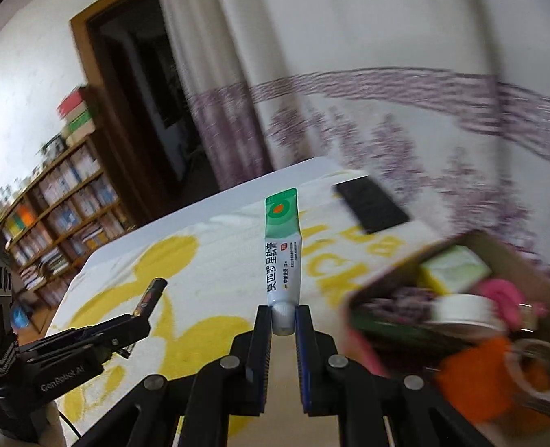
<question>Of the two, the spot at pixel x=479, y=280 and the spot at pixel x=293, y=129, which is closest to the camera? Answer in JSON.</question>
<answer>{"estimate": "spot at pixel x=479, y=280"}</answer>
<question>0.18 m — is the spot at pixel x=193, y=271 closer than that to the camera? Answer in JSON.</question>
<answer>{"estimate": false}</answer>
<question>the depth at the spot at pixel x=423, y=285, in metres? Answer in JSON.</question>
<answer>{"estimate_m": 0.192}</answer>
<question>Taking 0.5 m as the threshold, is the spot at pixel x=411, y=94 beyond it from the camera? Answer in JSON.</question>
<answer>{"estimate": false}</answer>
